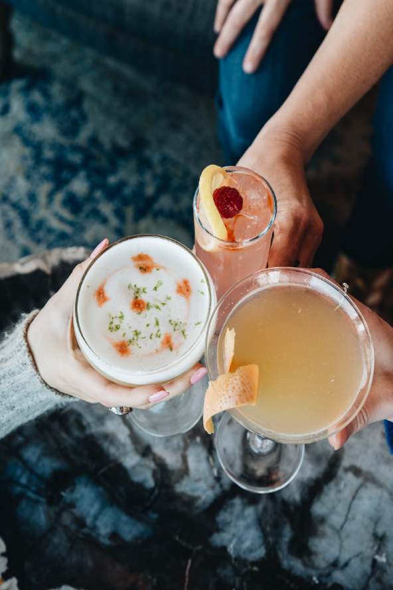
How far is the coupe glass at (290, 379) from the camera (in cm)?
45.0
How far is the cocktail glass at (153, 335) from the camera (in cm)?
45.8
